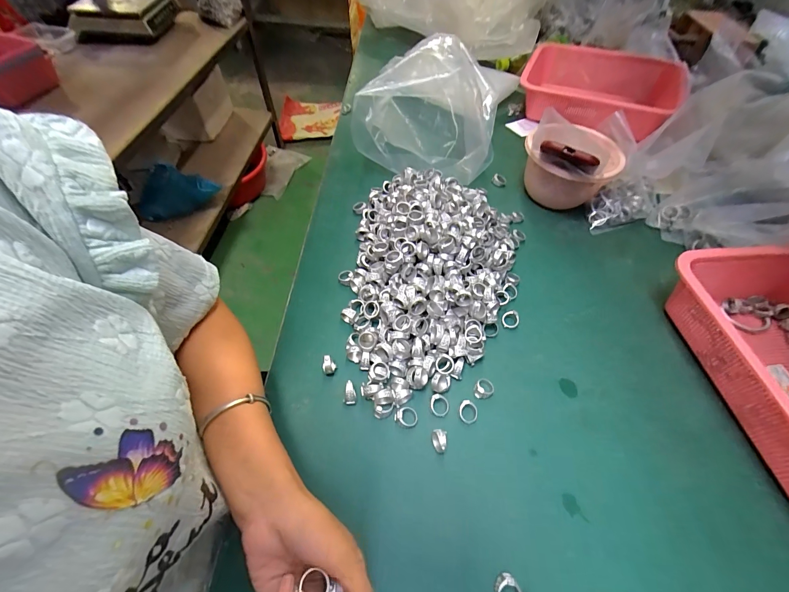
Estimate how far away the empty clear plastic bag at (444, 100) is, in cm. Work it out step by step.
Opposite edges: (352, 104), (492, 153)
Actual span ≈ 27.1 cm
Span in pixels = √((492 - 352)² + (153 - 104)²) = 148 px
Focal length ≈ 340 px
Depth = focal length · actual span / span in pixels = 340 · 27.1 / 148 = 62.3 cm
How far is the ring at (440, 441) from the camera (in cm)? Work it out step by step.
Opposite edges: (439, 428), (439, 454)
Actual span ≈ 2.6 cm
Span in pixels = 454 - 428 = 26 px
Depth = focal length · actual span / span in pixels = 340 · 2.6 / 26 = 34.0 cm
